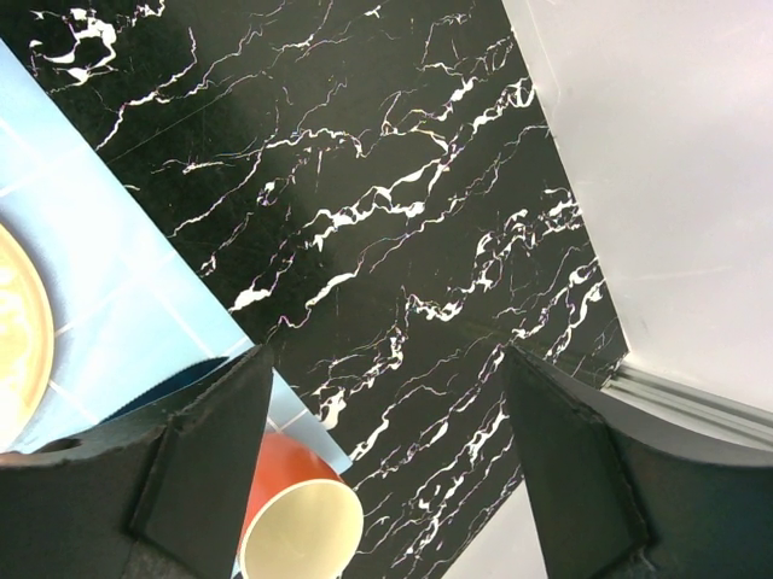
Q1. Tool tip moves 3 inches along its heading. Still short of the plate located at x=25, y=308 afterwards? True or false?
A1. True

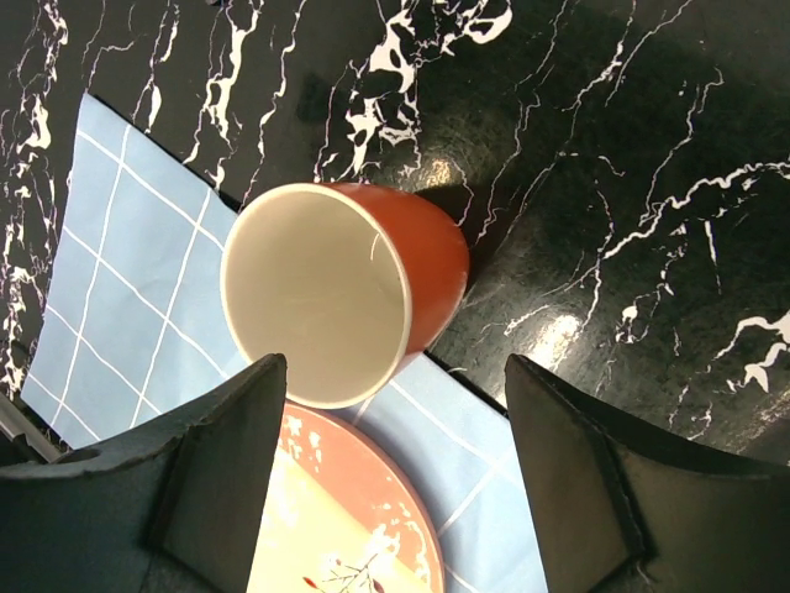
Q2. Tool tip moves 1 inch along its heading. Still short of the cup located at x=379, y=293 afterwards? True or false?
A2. True

